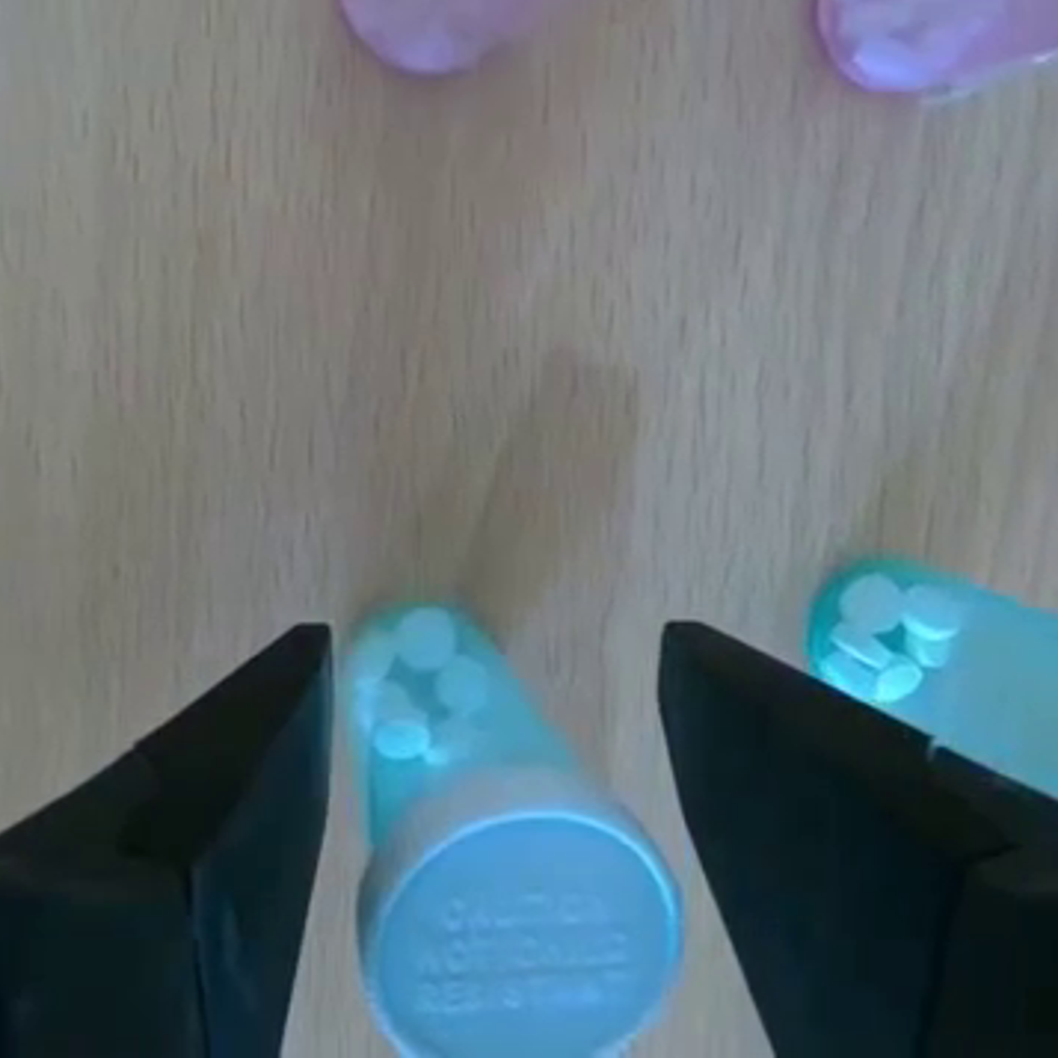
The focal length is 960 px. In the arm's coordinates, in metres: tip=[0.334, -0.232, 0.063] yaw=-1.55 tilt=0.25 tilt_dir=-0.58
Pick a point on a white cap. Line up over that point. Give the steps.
White cap: at (523, 908)
Going straight down, the gripper lands at: (490, 677)
Offset right in the image ≈ -0.007 m (as if seen from straight overhead; perspective puts the point's pixel right of the landing spot)
Offset up in the image ≈ -0.006 m
Image right, in the arm's axes = (cos(yaw), sin(yaw)) = (cos(-1.55), sin(-1.55)) = (0.021, -1.000)
Image up, in the arm's axes = (-sin(yaw), cos(yaw)) = (1.000, 0.021)
Move = offset right * image right + offset up * image up = -0.007 * (0.021, -1.000) + (-0.006) * (1.000, 0.021) = (-0.006, 0.007) m
Goal = tip + move = (0.334, -0.232) + (-0.006, 0.007) = (0.328, -0.225) m
Distance to move = sqrt((-0.006)^2 + 0.007^2) = 0.009 m
Lined up already (within 0.02 m)? 0.009 < 0.02, so yes
